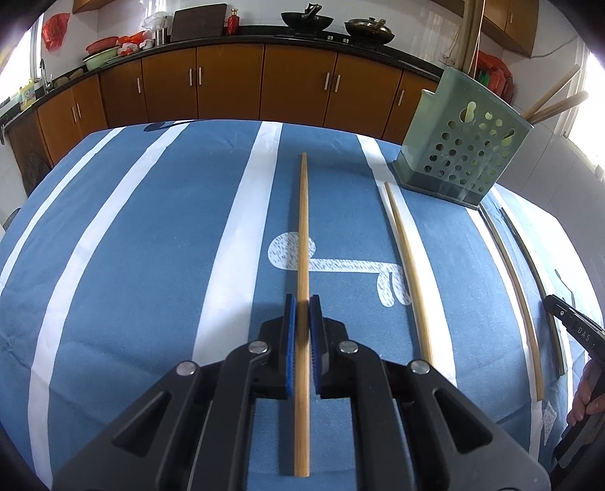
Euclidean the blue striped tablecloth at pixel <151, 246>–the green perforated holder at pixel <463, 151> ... 292 millimetres.
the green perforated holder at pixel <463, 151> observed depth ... 183 millimetres.
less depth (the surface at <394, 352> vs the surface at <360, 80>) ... The surface at <394, 352>.
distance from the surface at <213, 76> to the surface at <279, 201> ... 1250 millimetres.
